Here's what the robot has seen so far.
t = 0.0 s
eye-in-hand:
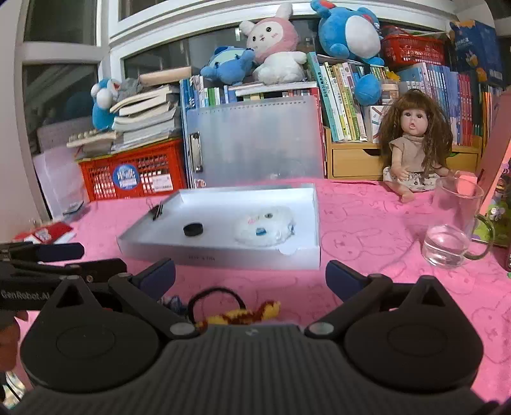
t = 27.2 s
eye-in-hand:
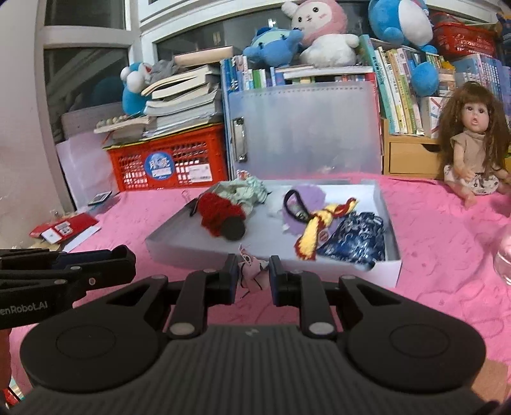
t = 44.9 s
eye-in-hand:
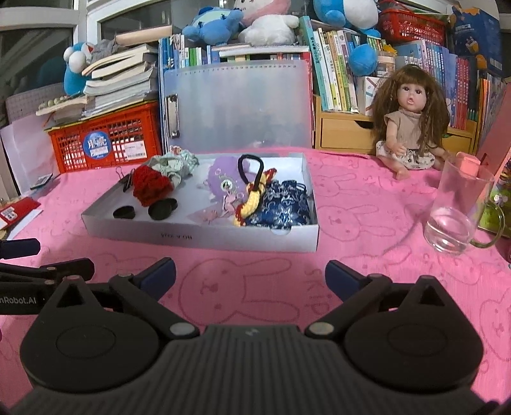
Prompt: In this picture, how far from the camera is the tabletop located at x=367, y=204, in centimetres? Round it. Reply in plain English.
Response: The tabletop located at x=367, y=204 sits about 31cm away.

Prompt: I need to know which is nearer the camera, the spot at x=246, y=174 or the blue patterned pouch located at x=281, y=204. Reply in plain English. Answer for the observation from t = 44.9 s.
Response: the blue patterned pouch located at x=281, y=204

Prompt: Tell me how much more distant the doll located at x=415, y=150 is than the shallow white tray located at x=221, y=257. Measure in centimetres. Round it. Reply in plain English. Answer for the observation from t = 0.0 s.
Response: By about 14cm.

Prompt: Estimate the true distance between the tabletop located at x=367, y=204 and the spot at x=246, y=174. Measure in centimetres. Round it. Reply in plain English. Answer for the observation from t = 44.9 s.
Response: That's roughly 18cm.

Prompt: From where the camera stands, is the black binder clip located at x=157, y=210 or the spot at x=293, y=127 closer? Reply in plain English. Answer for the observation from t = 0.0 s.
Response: Going with the black binder clip located at x=157, y=210.

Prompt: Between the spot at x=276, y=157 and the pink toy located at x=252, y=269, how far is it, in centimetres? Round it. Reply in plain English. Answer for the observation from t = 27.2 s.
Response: Around 39cm, point to point.

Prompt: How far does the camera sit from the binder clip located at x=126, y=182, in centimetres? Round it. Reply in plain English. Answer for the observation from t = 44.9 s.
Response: 36cm from the camera.

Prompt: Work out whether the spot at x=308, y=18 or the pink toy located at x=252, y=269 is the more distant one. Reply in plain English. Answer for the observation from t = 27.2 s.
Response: The spot at x=308, y=18 is the more distant one.

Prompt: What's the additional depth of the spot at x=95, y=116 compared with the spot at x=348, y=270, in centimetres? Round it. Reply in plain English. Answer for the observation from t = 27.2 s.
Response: Roughly 38cm farther from the camera.

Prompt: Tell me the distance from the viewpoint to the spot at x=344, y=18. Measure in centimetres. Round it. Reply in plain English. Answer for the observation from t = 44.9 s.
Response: Close to 40cm.

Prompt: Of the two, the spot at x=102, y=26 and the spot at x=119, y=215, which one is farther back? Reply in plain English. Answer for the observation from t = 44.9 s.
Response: the spot at x=102, y=26

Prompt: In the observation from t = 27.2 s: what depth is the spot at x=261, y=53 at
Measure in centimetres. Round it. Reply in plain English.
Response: I'd say 49cm.

